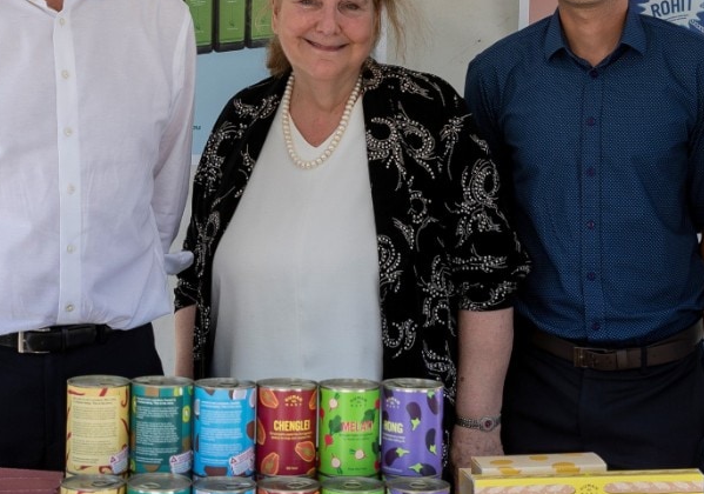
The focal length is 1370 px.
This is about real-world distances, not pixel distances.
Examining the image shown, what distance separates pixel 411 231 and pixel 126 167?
573 millimetres

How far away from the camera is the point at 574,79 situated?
2946mm

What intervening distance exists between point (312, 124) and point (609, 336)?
764 mm

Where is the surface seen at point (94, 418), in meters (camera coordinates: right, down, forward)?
(-0.33, 0.22, 1.73)

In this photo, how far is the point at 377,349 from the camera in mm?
2706

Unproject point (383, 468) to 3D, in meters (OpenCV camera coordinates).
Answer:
(0.04, 0.29, 1.78)

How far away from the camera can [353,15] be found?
273 cm

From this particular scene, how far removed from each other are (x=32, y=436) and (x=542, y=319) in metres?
1.09

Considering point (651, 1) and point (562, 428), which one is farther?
point (651, 1)

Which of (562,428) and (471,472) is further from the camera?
(562,428)

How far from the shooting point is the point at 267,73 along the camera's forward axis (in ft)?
11.0

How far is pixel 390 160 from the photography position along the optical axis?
2701 millimetres

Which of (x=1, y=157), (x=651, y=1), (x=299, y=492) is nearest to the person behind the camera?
(x=299, y=492)

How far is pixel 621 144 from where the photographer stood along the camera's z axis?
2899 millimetres

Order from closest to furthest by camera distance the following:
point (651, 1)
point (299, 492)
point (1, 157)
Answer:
point (299, 492), point (1, 157), point (651, 1)

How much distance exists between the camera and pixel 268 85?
2.90 meters

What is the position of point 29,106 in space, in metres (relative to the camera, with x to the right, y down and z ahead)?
(-0.62, -0.27, 2.61)

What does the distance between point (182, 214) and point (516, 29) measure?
998 mm

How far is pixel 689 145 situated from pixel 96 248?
4.17 ft

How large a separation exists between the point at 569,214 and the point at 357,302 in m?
0.53

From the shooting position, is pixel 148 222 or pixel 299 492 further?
pixel 148 222

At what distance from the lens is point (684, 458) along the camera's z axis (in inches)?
118

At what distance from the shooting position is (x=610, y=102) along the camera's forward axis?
292 centimetres
